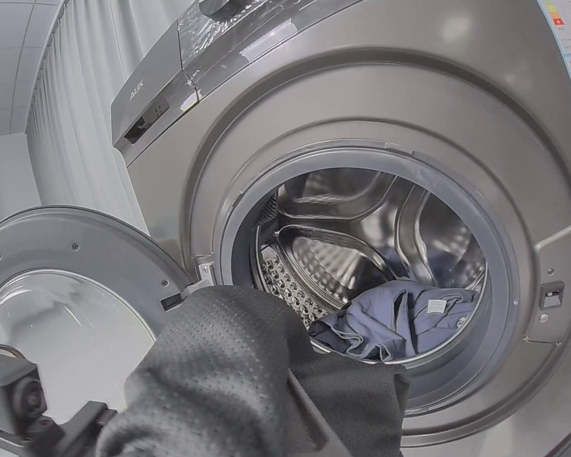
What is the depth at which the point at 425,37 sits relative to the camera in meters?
0.13

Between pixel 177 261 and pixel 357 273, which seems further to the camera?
pixel 357 273

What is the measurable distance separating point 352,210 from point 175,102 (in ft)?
1.26

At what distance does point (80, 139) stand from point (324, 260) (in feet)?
6.61

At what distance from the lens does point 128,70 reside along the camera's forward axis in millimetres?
952

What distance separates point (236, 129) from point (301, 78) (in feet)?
0.28

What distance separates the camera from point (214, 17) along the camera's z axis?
0.18m

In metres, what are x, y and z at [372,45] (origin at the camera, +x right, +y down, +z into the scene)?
(0.067, -0.134, 0.149)

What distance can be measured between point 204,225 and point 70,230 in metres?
0.18

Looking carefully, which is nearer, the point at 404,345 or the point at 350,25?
the point at 350,25

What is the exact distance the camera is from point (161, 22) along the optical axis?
79.3 centimetres

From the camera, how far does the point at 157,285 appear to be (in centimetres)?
28.4

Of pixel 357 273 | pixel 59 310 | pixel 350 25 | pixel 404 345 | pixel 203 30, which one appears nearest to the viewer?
pixel 350 25

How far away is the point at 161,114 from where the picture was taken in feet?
0.88

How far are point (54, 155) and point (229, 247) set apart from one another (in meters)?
3.06

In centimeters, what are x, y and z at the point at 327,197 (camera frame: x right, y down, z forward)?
(9.2, -6.8, 52.8)

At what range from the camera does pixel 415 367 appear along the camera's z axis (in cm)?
28.2

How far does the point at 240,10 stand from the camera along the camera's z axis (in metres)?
0.17

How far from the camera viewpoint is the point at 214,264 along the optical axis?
1.049 feet

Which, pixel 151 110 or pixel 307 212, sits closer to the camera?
pixel 151 110

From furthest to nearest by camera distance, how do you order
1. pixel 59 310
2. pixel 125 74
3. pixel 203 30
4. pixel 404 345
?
pixel 125 74 > pixel 404 345 > pixel 59 310 > pixel 203 30

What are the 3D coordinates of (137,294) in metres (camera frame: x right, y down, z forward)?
(-0.193, 0.087, 0.273)

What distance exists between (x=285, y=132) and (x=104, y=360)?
0.37m
